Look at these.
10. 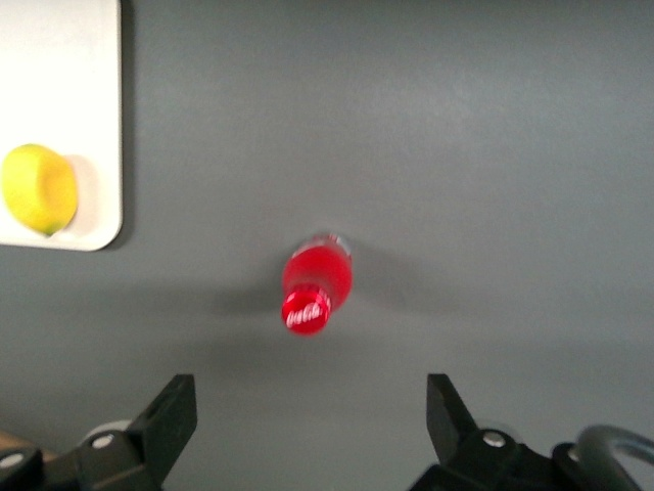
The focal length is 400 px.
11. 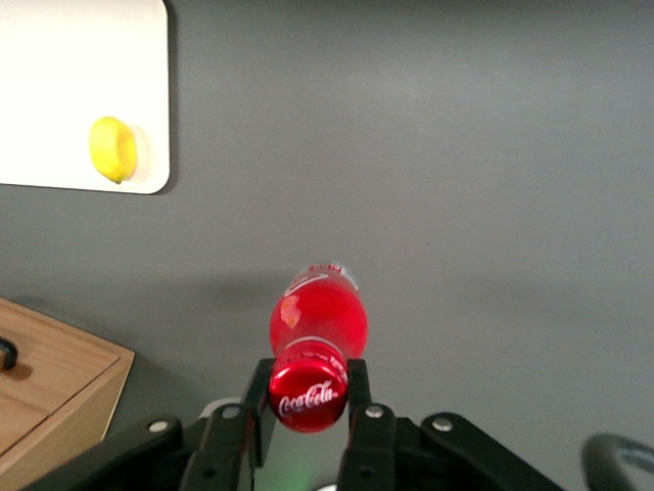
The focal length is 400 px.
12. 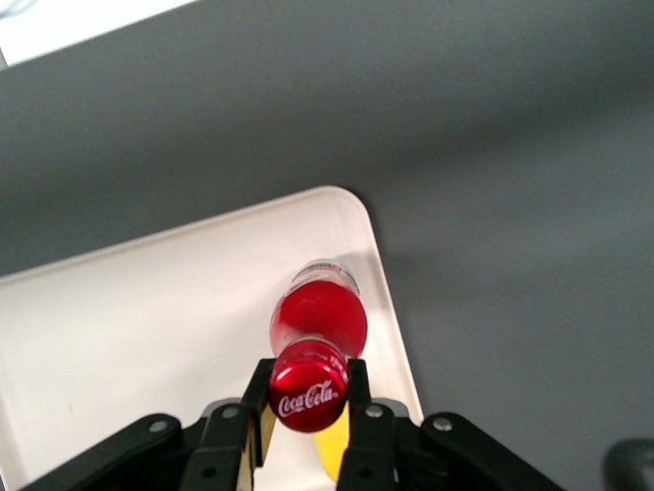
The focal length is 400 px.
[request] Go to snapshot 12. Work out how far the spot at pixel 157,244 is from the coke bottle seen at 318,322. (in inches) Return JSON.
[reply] {"result_in": 8.7}
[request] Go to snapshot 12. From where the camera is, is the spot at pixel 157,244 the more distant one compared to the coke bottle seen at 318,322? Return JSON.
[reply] {"result": true}
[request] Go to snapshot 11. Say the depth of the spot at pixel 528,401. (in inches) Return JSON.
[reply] {"result_in": 24.3}
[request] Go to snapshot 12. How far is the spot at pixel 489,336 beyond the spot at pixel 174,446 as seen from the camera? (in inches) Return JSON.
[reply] {"result_in": 9.5}
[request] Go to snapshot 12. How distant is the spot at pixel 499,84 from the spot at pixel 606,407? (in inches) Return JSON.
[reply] {"result_in": 11.8}
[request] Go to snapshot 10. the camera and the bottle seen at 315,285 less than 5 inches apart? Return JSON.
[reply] {"result": false}
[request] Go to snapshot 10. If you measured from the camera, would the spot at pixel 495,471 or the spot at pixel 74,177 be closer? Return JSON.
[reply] {"result": "spot at pixel 495,471"}
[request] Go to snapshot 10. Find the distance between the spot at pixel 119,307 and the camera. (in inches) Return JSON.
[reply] {"result_in": 15.9}
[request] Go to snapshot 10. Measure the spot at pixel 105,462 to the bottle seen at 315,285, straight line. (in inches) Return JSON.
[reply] {"result_in": 5.9}
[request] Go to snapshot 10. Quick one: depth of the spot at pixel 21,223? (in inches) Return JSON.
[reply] {"result_in": 14.1}
